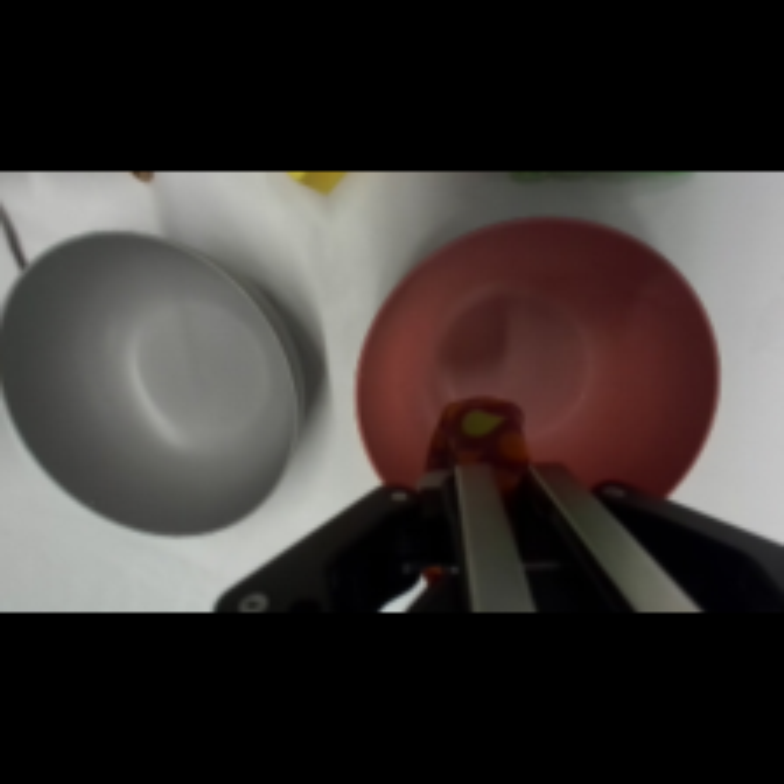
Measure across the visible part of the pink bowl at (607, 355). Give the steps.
True size ≈ 16.3 cm
Edges: (366, 348), (716, 362)
Size in the image = √((716 − 366)² + (362 − 348)²) = 350 px
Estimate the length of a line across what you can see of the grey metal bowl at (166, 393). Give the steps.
True size ≈ 16.3 cm
Edges: (75, 494), (219, 270)
Size in the image = √((219 − 75)² + (494 − 270)²) = 266 px
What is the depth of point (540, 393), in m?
0.258
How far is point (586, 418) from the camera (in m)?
0.254
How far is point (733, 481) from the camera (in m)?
0.263
